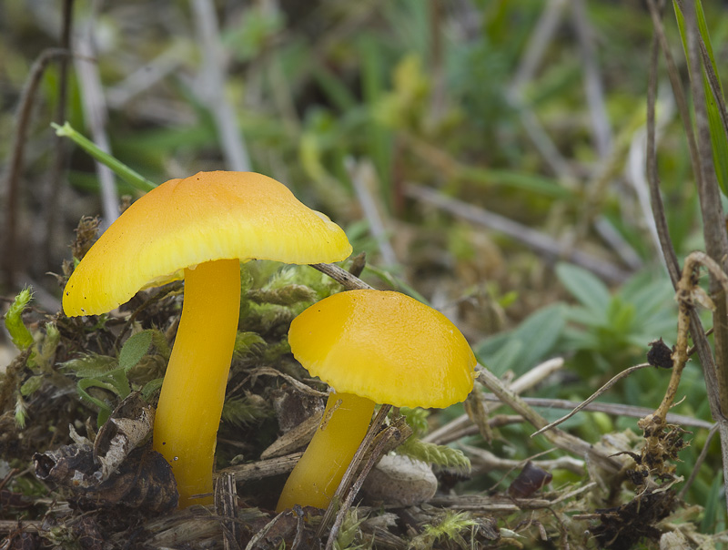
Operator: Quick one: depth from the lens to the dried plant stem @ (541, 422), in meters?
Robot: ~0.127 meters
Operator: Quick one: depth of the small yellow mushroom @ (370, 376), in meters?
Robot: ~0.098 meters
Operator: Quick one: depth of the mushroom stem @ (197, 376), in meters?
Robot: ~0.108 meters
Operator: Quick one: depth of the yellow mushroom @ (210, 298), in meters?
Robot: ~0.107 meters
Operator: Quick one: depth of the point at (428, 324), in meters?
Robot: ~0.103 meters
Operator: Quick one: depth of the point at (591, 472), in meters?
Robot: ~0.124 meters
